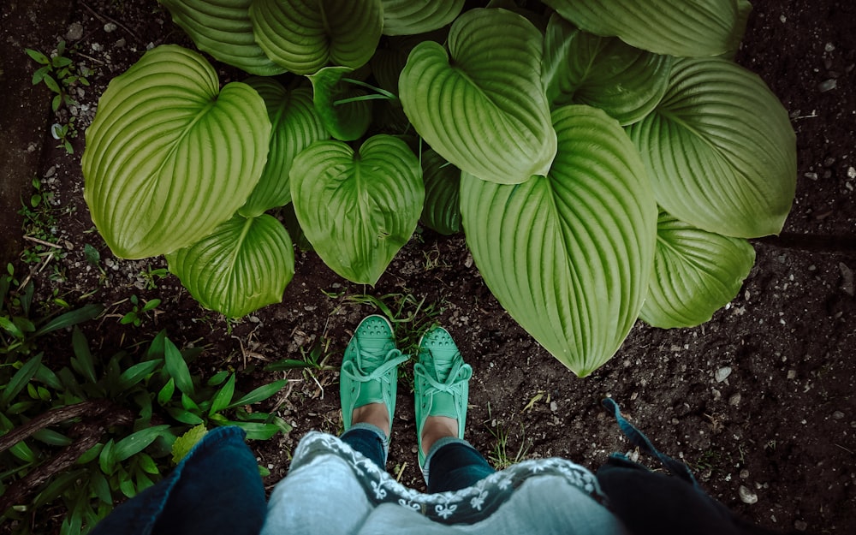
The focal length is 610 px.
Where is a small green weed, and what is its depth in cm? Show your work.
Position in the image: (60, 86)
Opposite edges: (56, 45), (71, 153)
Apparent size = sqrt((71 - 56)^2 + (153 - 45)^2) = 109 px
True size: about 18.8 cm
Depth = focal length * true size / apparent size = 610 * 18.8 / 109 = 105.2 cm
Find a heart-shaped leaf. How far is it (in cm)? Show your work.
Position in the image: (568, 240)
Opposite edges: (563, 363), (579, 106)
Apparent size = sqrt((579 - 563)^2 + (363 - 106)^2) = 257 px
True size: about 31.9 cm
Depth = focal length * true size / apparent size = 610 * 31.9 / 257 = 75.7 cm
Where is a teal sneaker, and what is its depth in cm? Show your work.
Position in the image: (441, 382)
Opposite edges: (424, 467), (441, 327)
Apparent size = sqrt((441 - 424)^2 + (467 - 327)^2) = 141 px
True size: about 25.7 cm
Depth = focal length * true size / apparent size = 610 * 25.7 / 141 = 111.2 cm
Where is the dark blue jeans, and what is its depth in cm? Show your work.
Position in the image: (442, 460)
Opposite edges: (341, 438), (492, 472)
Apparent size = sqrt((492 - 341)^2 + (472 - 438)^2) = 155 px
True size: about 23.9 cm
Depth = focal length * true size / apparent size = 610 * 23.9 / 155 = 94.1 cm
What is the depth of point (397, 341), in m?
1.148
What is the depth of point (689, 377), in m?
1.157
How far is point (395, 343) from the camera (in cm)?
114.3
